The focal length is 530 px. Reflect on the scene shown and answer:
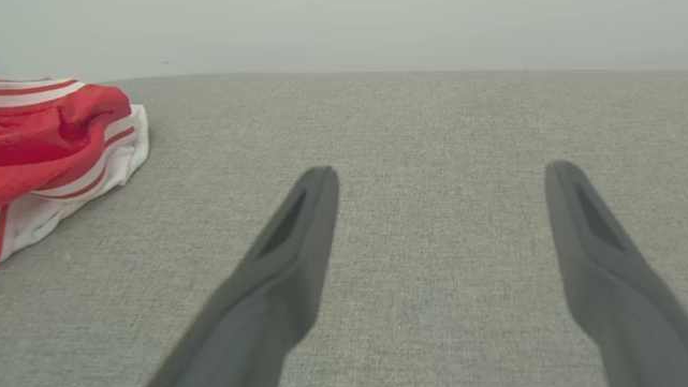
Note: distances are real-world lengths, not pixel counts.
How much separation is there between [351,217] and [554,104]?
196mm

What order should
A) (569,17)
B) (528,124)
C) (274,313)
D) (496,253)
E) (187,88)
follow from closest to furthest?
(274,313), (496,253), (528,124), (187,88), (569,17)

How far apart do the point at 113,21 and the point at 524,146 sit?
1.953 feet

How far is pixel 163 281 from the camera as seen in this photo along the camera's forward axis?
288 mm

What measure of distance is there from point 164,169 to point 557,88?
11.91 inches

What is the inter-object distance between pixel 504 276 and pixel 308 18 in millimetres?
505

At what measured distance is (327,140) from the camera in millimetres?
377

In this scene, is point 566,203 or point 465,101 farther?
point 465,101

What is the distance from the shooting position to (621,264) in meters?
0.071

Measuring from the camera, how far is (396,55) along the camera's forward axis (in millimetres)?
668

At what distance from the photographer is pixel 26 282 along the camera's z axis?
0.307 meters

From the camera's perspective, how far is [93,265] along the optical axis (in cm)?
30.7

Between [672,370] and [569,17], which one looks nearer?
[672,370]

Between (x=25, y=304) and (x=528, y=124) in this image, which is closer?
(x=25, y=304)

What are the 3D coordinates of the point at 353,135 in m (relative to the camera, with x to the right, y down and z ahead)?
(0.007, -0.041, 0.378)

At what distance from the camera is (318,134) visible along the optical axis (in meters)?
0.387

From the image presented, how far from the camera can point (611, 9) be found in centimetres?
57.3

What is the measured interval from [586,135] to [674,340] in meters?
0.312

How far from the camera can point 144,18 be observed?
71.5cm

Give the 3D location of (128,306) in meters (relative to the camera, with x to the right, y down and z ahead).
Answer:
(-0.099, 0.052, 0.280)

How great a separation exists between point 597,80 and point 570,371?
0.308m

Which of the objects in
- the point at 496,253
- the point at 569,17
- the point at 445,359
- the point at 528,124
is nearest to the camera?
the point at 445,359

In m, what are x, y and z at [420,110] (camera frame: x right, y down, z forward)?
(0.057, -0.063, 0.400)
